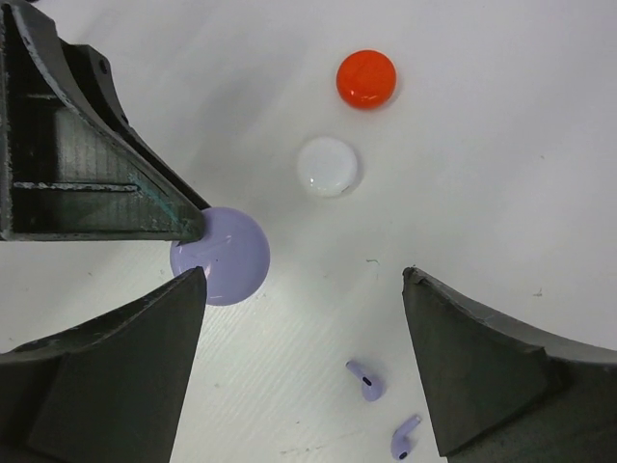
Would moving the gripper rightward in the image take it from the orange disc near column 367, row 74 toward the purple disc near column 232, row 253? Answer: no
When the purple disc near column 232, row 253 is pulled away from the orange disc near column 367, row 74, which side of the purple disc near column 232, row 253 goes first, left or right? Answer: left
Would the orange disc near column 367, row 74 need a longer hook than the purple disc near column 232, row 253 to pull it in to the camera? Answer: yes
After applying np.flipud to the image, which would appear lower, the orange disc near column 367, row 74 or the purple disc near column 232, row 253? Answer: the orange disc
